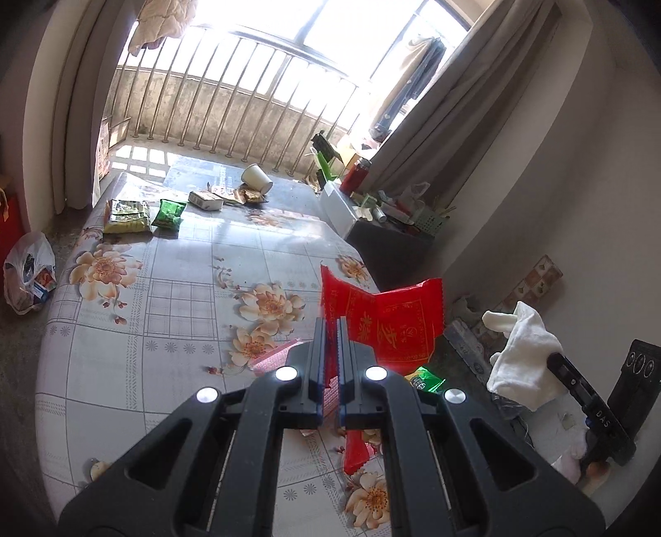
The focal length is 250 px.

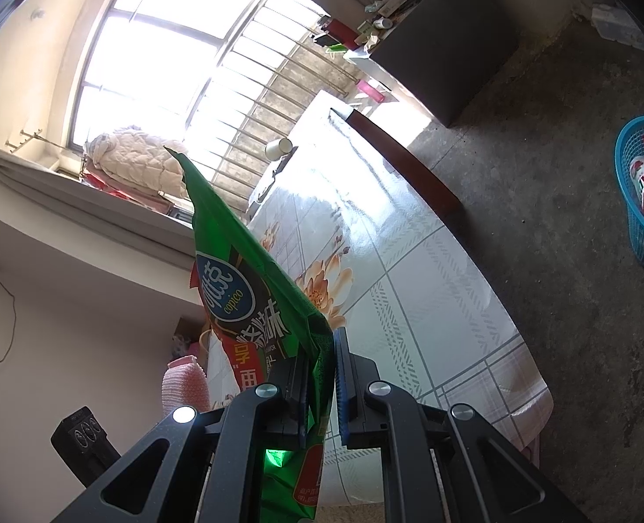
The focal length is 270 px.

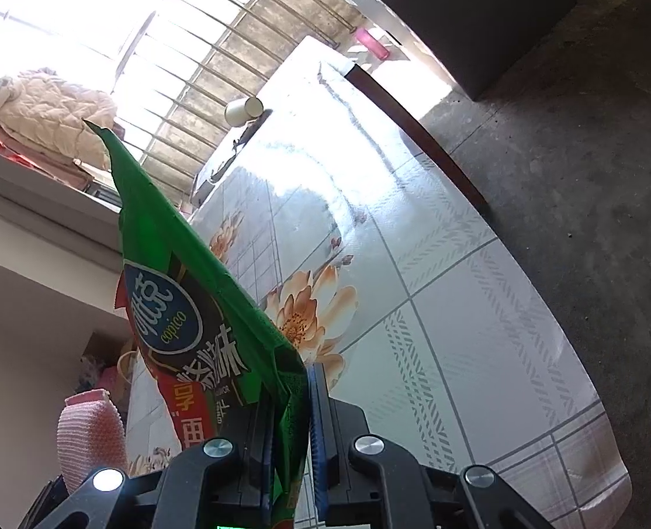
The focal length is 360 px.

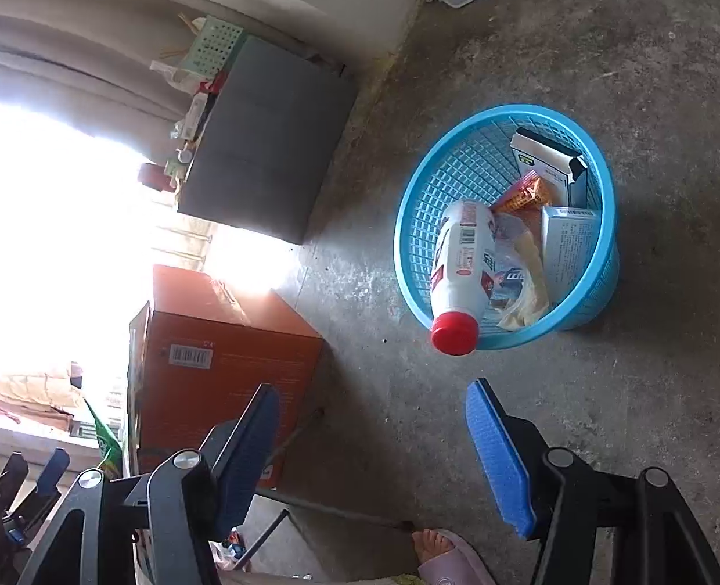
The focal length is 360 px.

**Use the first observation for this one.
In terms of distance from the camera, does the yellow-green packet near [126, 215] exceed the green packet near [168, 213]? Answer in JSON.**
{"answer": false}

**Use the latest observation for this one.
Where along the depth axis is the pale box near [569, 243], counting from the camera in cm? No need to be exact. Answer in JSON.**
{"answer_cm": 32}

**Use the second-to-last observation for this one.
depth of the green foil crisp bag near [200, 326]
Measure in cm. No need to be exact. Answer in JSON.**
{"answer_cm": 9}

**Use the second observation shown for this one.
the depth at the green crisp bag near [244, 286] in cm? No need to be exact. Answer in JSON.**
{"answer_cm": 9}

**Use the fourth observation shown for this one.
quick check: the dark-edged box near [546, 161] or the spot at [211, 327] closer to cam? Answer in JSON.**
{"answer": "dark-edged box near [546, 161]"}

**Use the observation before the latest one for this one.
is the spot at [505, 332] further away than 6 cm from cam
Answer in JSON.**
{"answer": true}

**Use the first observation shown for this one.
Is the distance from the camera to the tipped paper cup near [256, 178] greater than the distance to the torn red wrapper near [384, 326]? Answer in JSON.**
{"answer": true}

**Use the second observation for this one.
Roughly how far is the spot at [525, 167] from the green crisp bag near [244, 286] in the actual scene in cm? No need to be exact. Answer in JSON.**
{"answer_cm": 79}

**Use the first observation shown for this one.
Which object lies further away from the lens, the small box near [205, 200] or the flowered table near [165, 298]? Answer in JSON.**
{"answer": "small box"}

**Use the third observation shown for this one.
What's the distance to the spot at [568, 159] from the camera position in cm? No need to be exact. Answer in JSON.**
{"answer_cm": 61}

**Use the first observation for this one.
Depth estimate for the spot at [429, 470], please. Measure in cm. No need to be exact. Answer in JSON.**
{"answer_cm": 4}

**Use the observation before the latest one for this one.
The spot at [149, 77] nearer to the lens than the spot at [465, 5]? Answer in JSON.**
{"answer": false}

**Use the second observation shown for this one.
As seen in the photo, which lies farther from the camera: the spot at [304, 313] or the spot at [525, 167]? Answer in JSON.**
{"answer": "spot at [525, 167]"}

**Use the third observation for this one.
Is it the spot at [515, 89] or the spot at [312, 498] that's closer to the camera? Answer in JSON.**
{"answer": "spot at [312, 498]"}

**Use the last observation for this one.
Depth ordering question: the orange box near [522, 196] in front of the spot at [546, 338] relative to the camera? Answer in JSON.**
{"answer": true}

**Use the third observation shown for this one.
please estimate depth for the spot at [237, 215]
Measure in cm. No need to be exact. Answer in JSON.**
{"answer_cm": 44}

